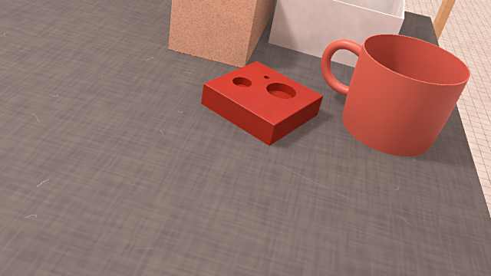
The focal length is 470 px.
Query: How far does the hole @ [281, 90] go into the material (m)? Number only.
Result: 0.009
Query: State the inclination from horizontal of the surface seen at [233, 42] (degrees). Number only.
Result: 90
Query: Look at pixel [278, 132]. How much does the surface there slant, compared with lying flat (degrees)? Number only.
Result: 90
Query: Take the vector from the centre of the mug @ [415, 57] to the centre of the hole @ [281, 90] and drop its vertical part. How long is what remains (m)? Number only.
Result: 0.113
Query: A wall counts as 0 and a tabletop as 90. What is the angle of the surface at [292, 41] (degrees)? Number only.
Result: 0
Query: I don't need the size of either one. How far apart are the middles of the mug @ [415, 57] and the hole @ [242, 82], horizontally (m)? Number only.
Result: 0.151
